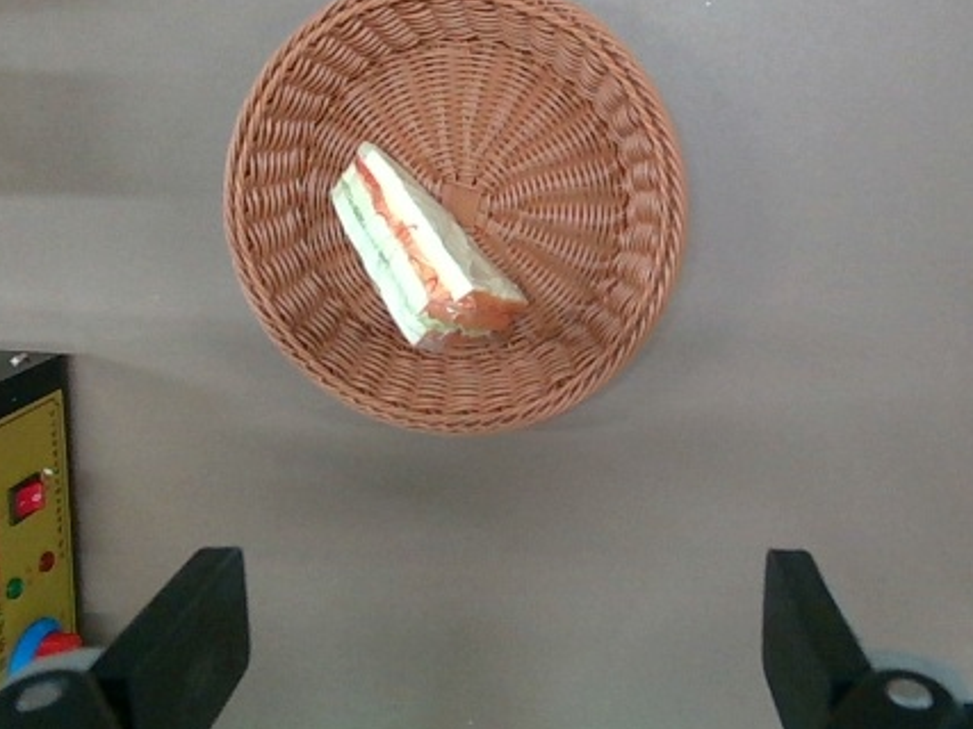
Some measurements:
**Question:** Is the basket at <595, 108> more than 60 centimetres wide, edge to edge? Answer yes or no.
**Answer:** No.

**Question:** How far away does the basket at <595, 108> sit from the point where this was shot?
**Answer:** 58.3 centimetres.

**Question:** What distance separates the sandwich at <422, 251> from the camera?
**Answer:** 51.3 centimetres.

